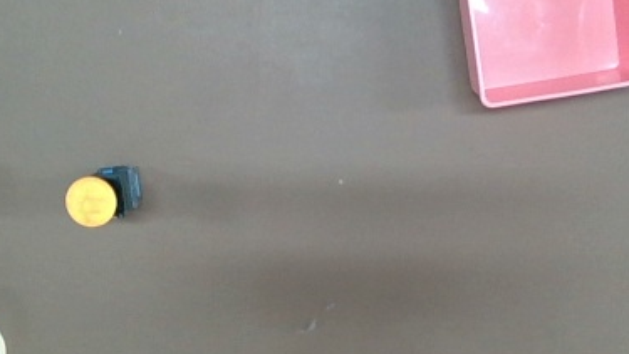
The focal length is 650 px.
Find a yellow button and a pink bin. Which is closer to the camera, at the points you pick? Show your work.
Yellow button: at (89, 197), depth ≈ 49.4 cm
Pink bin: at (559, 22), depth ≈ 55.0 cm
Comparison: 49.4 < 55.0
Closer: yellow button
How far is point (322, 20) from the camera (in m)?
0.554
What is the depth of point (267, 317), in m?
0.587
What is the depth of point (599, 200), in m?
0.569
